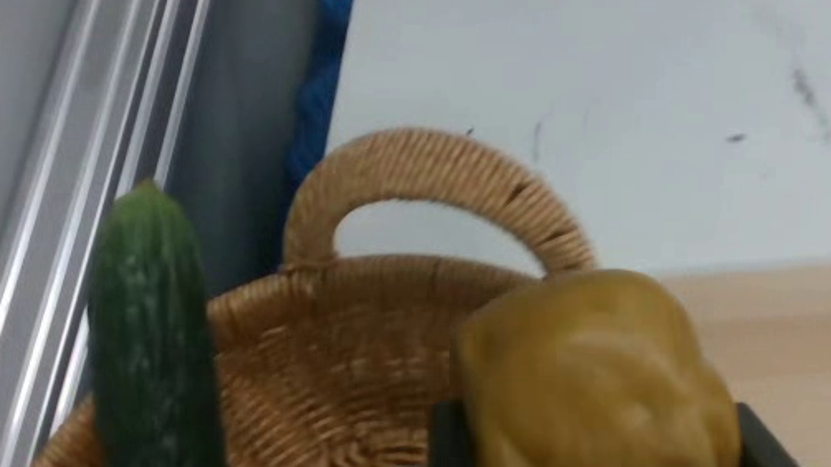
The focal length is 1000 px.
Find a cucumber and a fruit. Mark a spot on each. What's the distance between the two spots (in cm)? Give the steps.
Cucumber: at (161, 405), depth ~ 28.1 cm
Fruit: at (603, 439), depth ~ 15.1 cm
Difference across the image ~ 10.2 cm
Depth difference = 28.1 - 15.1 = 13.0 cm
Straight-line distance = sqrt(difference across the image**2 + depth difference**2) = sqrt(10.2**2 + 13.0**2) = 16.5 cm
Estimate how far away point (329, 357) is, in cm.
36.5
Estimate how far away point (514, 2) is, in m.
0.478
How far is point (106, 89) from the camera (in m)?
0.587
